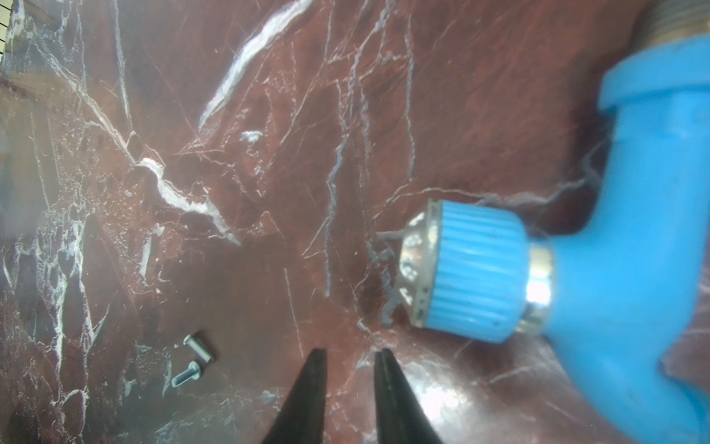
Prompt: To grab the screw at (193,343), do I steer left or right?
Response: left

Prompt: Distance of the blue tap fitting from the lens? Roughly is fine.
Response: 6cm

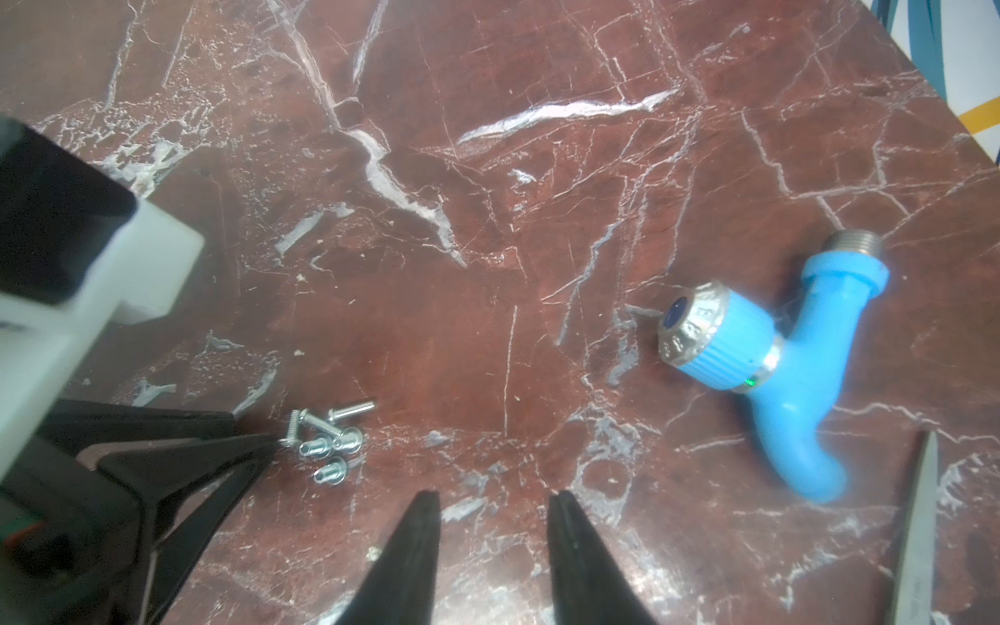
Prompt: To grab the blue tap fitting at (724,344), do I steer left or right?
Response: right

Prompt: Distance of the blue tap fitting from the lens? Roughly is fine.
Response: 14cm

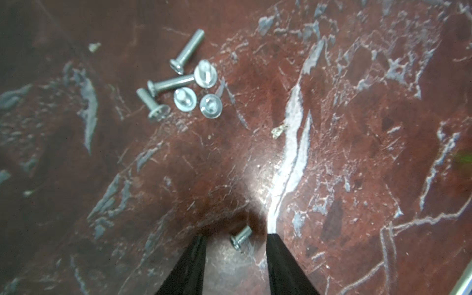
Prompt: To grab the small silvery metal screw at (177,63), do I steer left or right?
Response: left

Prompt: Distance of the small silvery metal screw at (177,63) from the lens? Roughly is fine.
Response: 8cm

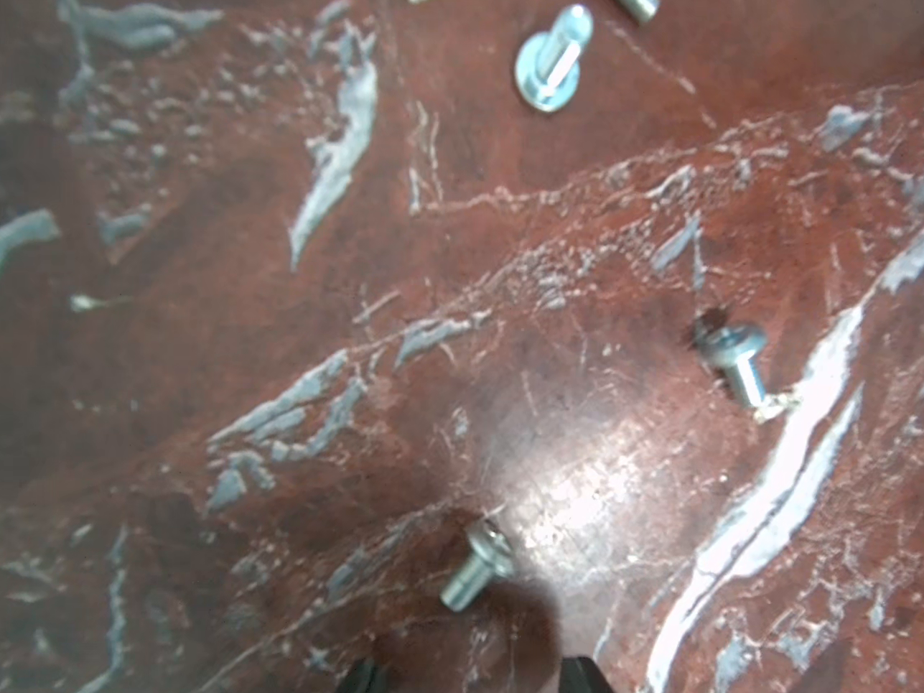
Prompt: To grab the small silvery metal screw at (546,62), do I steer left or right?
Response: right

Prompt: Distance of the small silvery metal screw at (546,62) from the lens? Roughly is fine.
Response: 8cm

